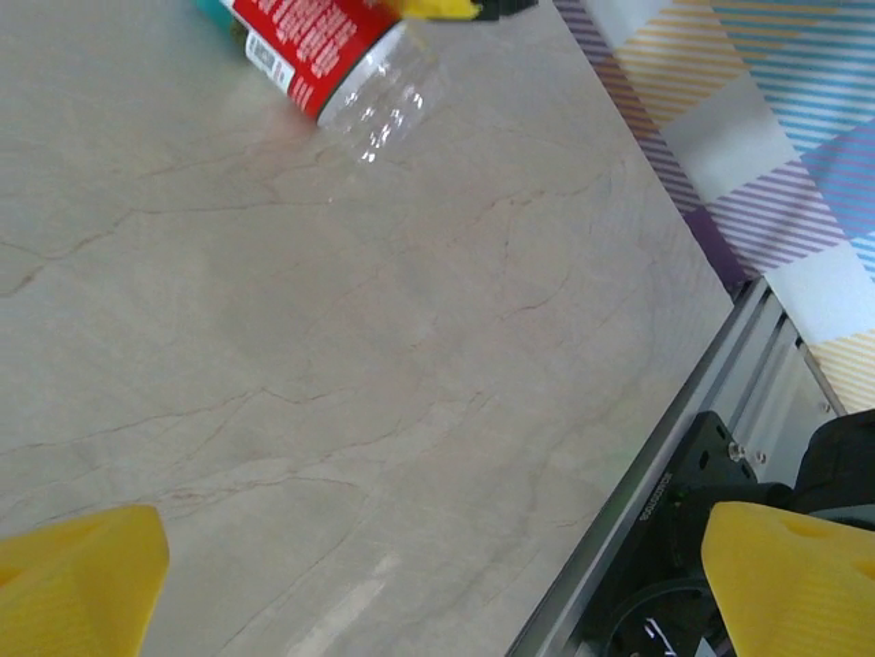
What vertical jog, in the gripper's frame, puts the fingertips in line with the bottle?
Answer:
Up by 0.077 meters.
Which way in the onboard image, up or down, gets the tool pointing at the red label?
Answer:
Up.
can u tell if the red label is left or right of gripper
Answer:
Left.
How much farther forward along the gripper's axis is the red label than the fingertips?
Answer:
Approximately 0.190 meters.
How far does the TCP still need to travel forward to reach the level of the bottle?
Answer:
Approximately 0.190 meters.
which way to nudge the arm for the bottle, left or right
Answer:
Left.
